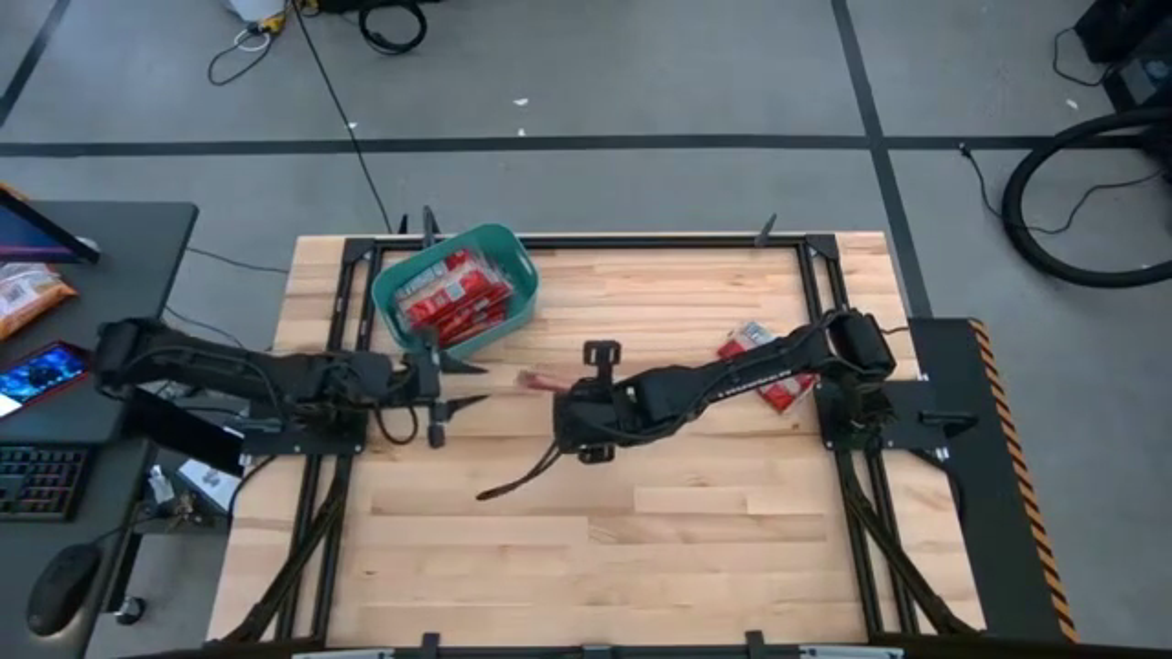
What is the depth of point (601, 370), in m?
0.844
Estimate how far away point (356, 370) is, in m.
0.756
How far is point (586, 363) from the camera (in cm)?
83.2
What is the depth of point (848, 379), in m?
0.675
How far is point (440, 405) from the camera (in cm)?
85.8
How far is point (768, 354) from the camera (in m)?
0.673
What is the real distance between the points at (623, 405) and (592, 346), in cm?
12.9
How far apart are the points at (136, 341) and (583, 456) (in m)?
0.630
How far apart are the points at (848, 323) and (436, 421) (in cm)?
56.7
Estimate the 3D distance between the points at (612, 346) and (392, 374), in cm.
31.8
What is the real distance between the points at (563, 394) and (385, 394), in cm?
25.6
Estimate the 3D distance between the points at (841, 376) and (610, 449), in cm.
34.4
